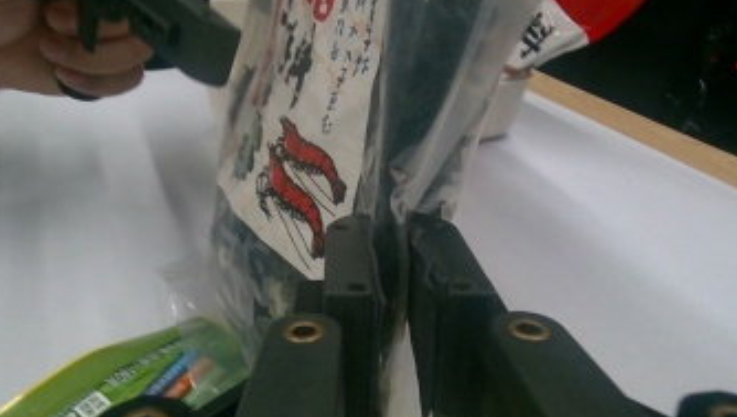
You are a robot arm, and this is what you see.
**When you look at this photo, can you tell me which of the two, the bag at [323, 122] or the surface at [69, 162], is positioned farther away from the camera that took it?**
The surface at [69, 162].

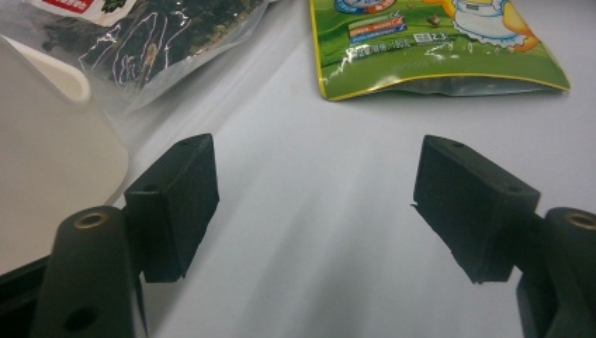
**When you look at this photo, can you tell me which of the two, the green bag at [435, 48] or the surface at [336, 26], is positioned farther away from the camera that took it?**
The surface at [336, 26].

